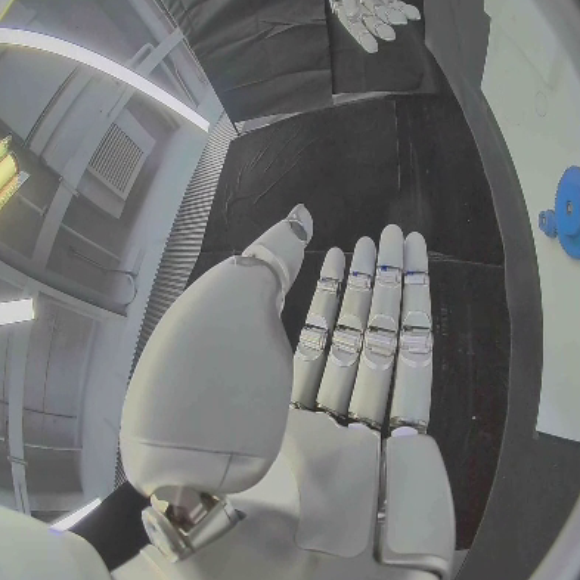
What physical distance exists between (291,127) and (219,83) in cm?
50.7

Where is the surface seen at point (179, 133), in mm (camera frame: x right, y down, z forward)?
(-1112, -1299, 1616)

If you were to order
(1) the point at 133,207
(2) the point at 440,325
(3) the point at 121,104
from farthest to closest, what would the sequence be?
1. (1) the point at 133,207
2. (3) the point at 121,104
3. (2) the point at 440,325

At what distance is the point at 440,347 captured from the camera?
1.910ft

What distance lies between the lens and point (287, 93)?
37.91 inches

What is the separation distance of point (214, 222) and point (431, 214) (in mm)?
1092

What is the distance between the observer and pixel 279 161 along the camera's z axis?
99.7 centimetres

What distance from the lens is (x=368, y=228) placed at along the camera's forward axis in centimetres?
74.5

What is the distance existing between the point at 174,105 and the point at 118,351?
179.5cm

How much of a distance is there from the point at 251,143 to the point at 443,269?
1.189 m

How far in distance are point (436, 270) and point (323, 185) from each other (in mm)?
552

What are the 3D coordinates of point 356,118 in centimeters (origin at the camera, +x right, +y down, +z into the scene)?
(35.6, -71.1, 87.2)

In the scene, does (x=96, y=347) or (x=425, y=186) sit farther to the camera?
(x=96, y=347)

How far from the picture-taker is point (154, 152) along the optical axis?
153.4 cm

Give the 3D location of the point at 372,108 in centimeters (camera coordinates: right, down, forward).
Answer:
(45.0, -76.5, 85.0)

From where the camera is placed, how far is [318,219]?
2.739ft

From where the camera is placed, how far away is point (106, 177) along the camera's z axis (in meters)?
1.069

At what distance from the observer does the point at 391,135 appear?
2.543 feet

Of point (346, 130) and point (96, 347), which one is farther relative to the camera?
point (96, 347)

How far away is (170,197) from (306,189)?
1.427 m

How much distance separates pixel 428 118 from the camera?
2.349 feet

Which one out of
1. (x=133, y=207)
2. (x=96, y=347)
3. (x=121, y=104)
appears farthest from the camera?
(x=133, y=207)

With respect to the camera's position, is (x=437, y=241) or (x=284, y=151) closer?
(x=437, y=241)
